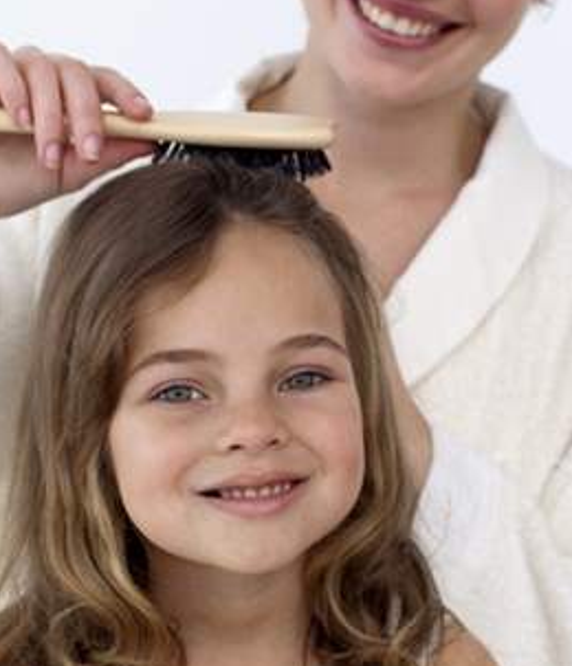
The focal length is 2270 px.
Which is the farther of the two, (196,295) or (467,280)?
(467,280)

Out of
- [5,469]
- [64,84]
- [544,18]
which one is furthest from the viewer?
[544,18]

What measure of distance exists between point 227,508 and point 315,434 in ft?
0.18

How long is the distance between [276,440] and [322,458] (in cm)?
3

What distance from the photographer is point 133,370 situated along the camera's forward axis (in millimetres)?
1083

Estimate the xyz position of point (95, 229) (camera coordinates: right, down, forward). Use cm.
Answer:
(-10, -5, 113)

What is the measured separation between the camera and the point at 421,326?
1.32 m

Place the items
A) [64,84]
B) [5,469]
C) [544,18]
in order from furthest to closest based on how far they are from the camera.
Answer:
[544,18], [5,469], [64,84]

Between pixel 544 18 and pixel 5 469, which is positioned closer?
pixel 5 469

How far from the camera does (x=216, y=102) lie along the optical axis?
137cm

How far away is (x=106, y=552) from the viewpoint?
1.11 metres

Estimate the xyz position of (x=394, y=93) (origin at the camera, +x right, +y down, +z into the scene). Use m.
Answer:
(0.06, -0.14, 1.28)

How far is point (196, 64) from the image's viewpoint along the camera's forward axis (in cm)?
180

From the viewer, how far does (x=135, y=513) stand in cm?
107

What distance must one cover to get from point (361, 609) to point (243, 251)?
202 mm

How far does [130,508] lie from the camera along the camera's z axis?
1.07 meters

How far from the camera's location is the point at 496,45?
1.31 metres

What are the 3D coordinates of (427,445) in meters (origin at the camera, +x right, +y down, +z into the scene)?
(0.07, 0.06, 1.19)

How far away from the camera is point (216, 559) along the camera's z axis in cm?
105

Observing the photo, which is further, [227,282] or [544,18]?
[544,18]

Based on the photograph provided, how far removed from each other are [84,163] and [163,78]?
0.76 m

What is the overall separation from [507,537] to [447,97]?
11.4 inches

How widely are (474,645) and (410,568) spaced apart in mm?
53
